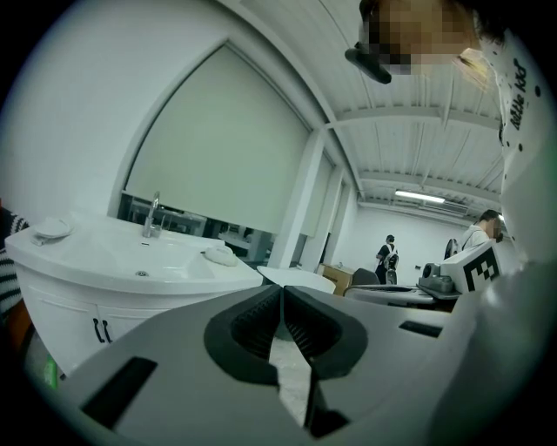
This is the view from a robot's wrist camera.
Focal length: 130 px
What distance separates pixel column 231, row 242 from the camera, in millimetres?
The estimated depth of pixel column 231, row 242 from the camera is 1913 mm.
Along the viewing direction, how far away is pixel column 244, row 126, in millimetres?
In camera coordinates, pixel column 244, row 126 has a depth of 1015 mm.
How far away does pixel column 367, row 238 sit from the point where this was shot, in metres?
Looking through the camera, pixel column 367, row 238 is about 3.754 m away.
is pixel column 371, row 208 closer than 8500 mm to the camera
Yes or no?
Yes.
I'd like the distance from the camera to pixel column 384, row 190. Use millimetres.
Seen from the camera, pixel column 384, row 190 lies at a depth of 3138 mm.
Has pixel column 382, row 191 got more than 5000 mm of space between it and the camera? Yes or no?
No.
